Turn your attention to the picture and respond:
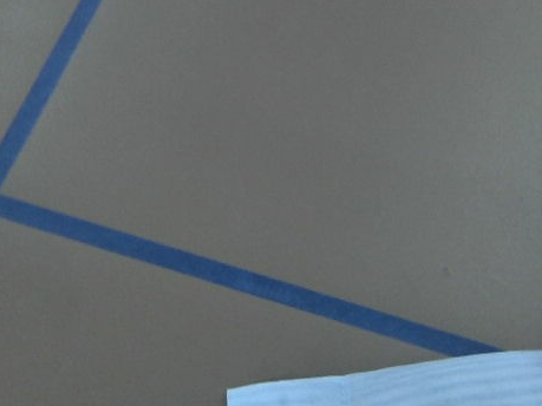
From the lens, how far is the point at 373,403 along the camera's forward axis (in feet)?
0.718

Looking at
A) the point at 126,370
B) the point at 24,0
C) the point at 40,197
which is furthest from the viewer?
the point at 24,0

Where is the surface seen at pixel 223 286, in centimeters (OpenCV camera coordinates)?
(-2.0, 3.5, 23.0)

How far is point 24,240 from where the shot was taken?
226mm

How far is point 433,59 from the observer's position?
0.293m

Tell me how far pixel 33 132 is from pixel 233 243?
0.337 ft

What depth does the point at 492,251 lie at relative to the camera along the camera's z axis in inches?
10.00

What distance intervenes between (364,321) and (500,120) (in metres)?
0.131

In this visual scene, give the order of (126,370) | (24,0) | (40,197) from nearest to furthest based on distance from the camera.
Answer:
(126,370) < (40,197) < (24,0)

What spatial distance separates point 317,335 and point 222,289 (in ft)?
0.143

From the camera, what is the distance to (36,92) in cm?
25.3

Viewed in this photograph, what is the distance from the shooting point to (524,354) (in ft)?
0.774

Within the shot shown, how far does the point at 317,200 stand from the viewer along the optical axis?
252 millimetres

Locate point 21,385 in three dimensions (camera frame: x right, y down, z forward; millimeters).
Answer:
(-94, 69, 204)

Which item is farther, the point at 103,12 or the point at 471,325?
the point at 103,12

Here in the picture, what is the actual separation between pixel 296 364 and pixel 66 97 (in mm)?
159

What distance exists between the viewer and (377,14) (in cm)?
30.0

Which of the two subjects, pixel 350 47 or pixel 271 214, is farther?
pixel 350 47

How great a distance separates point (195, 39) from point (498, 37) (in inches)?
6.54

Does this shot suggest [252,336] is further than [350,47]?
No

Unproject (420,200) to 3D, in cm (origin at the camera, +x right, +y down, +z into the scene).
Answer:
(7.0, -0.1, 25.9)

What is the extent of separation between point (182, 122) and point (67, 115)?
0.052 meters

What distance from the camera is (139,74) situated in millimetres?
264
